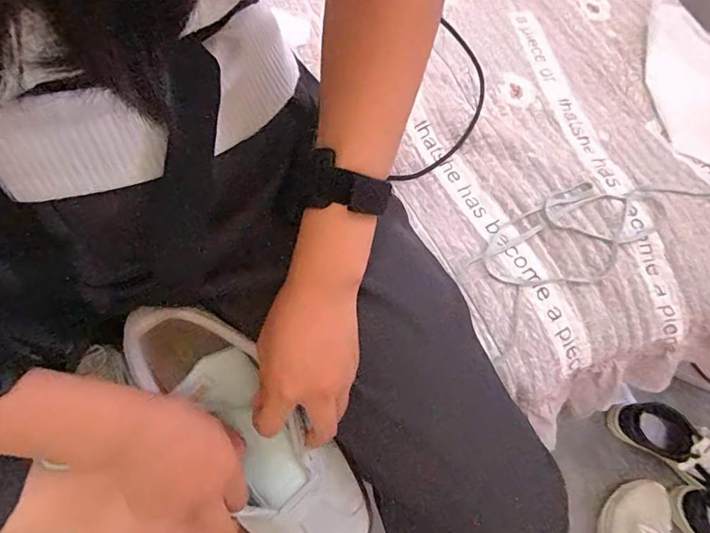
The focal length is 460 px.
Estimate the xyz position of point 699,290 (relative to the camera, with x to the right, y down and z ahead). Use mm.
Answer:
(357, 25, 474)

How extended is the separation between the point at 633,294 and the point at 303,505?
373mm

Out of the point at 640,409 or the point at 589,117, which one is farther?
the point at 640,409

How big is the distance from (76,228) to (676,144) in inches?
23.38

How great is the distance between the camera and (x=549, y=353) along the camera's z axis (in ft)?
1.469

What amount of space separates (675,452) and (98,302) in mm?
880

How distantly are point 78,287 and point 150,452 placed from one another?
0.123 meters

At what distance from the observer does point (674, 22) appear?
1.867 feet

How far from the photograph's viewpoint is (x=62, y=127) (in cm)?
24.9

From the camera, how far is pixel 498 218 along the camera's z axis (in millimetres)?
476

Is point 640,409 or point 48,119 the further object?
point 640,409

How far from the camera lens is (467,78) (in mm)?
538

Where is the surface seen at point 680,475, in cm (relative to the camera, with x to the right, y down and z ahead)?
(57.2, 36.6, 80.4)

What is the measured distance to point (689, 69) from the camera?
53.3 centimetres

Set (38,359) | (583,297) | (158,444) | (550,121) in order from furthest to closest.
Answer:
1. (550,121)
2. (583,297)
3. (38,359)
4. (158,444)

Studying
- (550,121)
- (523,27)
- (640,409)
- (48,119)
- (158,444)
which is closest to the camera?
(48,119)

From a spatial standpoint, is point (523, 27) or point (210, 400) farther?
point (523, 27)

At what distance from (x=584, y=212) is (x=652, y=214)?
2.82 inches

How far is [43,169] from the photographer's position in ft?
0.845

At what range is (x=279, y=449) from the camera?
34.8cm

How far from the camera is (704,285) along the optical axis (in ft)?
1.555

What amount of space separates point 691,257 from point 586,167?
0.460ft

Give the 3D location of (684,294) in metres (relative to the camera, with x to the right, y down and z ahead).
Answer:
(0.339, 0.029, 0.471)
